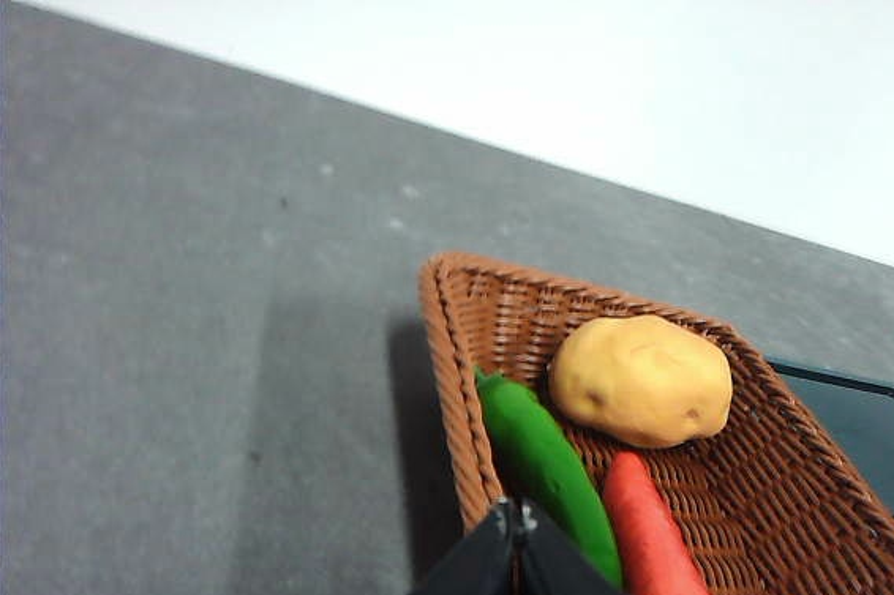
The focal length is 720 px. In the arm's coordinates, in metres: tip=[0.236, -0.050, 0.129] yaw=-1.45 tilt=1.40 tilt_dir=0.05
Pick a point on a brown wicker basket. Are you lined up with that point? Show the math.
Brown wicker basket: pixel (444, 355)
Going straight down, the gripper lands: below the picture
Gap right in the picture ≈ -0.008 m
Gap up in the picture ≈ 0.154 m
Picture right, in the arm's axes = (cos(yaw), sin(yaw)) = (cos(-1.45), sin(-1.45)) = (0.121, -0.993)
Picture up, in the arm's axes = (-sin(yaw), cos(yaw)) = (0.993, 0.121)
Move = gap right × picture right + gap up × picture up = -0.008 × (0.121, -0.993) + 0.154 × (0.993, 0.121) = (0.152, 0.027) m
Goal = tip + move = (0.236, -0.050) + (0.152, 0.027) = (0.388, -0.023) m
Distance to move = √(0.152² + 0.027²) = 0.154 m
Lined up (within 0.02 m)? 0.154 ≥ 0.02, so no
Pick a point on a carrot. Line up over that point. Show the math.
Carrot: pixel (662, 553)
Going straight down, the gripper lands: below the picture
Gap right in the picture ≈ 0.087 m
Gap up in the picture ≈ 0.103 m
Picture right, in the arm's axes = (cos(yaw), sin(yaw)) = (cos(-1.45), sin(-1.45)) = (0.121, -0.993)
Picture up, in the arm's axes = (-sin(yaw), cos(yaw)) = (0.993, 0.121)
Move = gap right × picture right + gap up × picture up = 0.087 × (0.121, -0.993) + 0.103 × (0.993, 0.121) = (0.113, -0.074) m
Goal = tip + move = (0.236, -0.050) + (0.113, -0.074) = (0.349, -0.124) m
Distance to move = √(0.113² + (-0.074)²) = 0.135 m
Already lined up (within 0.02 m)? 0.135 ≥ 0.02, so no
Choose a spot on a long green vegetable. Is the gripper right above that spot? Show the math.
Long green vegetable: pixel (544, 458)
Going straight down, the gripper lands: below the picture
Gap right in the picture ≈ 0.041 m
Gap up in the picture ≈ 0.139 m
Picture right, in the arm's axes = (cos(yaw), sin(yaw)) = (cos(-1.45), sin(-1.45)) = (0.121, -0.993)
Picture up, in the arm's axes = (-sin(yaw), cos(yaw)) = (0.993, 0.121)
Move = gap right × picture right + gap up × picture up = 0.041 × (0.121, -0.993) + 0.139 × (0.993, 0.121) = (0.143, -0.024) m
Goal = tip + move = (0.236, -0.050) + (0.143, -0.024) = (0.379, -0.074) m
Distance to move = √(0.143² + (-0.024)²) = 0.145 m
Lined up (within 0.02 m)? 0.145 ≥ 0.02, so no
